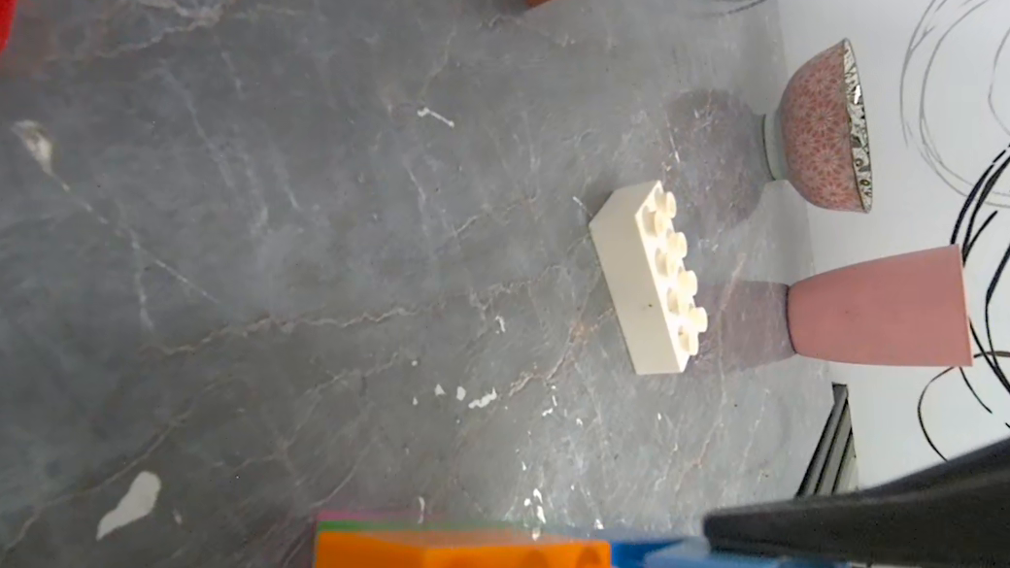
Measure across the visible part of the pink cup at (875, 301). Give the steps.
True span ≈ 7.0 cm
Endpoints: (870, 260), (884, 365)
Span in the image = √((884 - 870)² + (365 - 260)²) = 106 px
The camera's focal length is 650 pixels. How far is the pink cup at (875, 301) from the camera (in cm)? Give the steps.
Distance from the camera = focal length · true span / span in the image = 650 · 7.0 / 106 = 42.9 cm
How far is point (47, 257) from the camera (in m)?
0.098
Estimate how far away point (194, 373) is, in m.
0.115
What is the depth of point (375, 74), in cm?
15.9
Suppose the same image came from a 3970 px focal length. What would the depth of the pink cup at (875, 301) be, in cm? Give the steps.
Distance from the camera = focal length · true span / span in the image = 3970 · 7.0 / 106 = 262.2 cm
